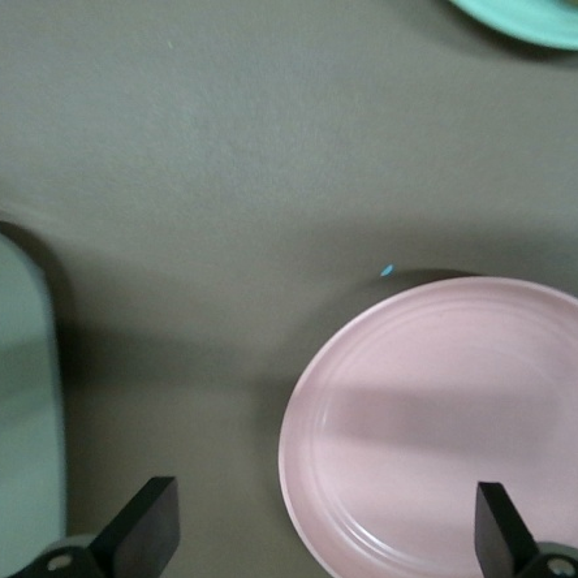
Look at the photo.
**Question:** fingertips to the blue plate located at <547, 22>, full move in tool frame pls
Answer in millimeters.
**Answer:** right: 93, up: 187, forward: 73

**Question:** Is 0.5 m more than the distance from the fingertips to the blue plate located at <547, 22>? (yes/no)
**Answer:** yes

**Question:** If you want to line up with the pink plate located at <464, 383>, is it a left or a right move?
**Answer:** right

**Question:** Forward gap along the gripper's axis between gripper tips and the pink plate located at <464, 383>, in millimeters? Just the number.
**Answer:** 108

